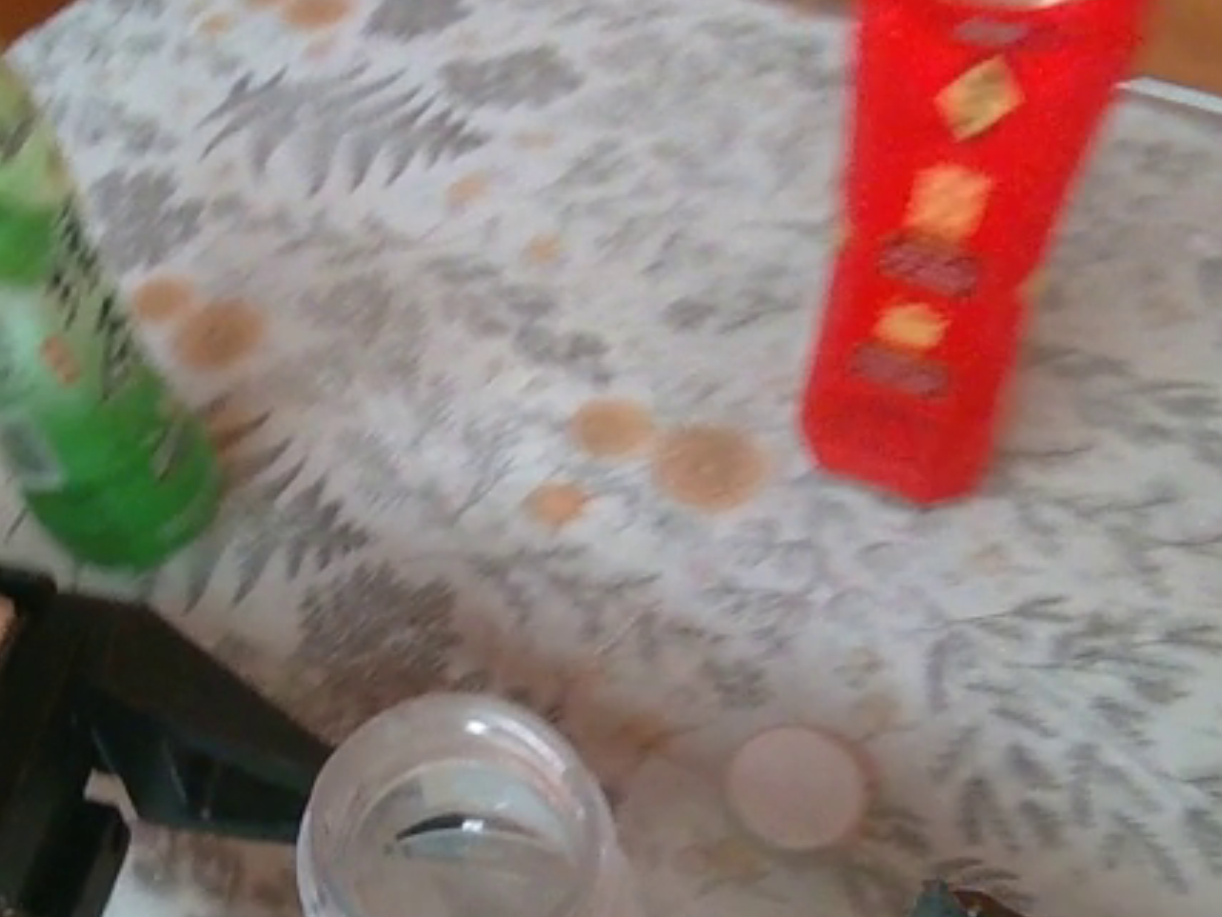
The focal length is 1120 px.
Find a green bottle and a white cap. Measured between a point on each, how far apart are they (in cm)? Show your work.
Green bottle: pixel (18, 315), depth ≈ 31.0 cm
White cap: pixel (795, 787), depth ≈ 32.2 cm
Gap in the image plane ≈ 25.8 cm
Depth gap = 32.2 - 31.0 = 1.2 cm
Total distance = sqrt(gap in the image plane^2 + depth gap^2) = sqrt(25.8^2 + 1.2^2) = 25.8 cm
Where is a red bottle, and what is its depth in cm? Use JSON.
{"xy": [960, 198], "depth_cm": 27.7}
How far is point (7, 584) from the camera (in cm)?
20.7
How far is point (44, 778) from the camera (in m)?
0.197
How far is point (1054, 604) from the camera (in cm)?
34.1
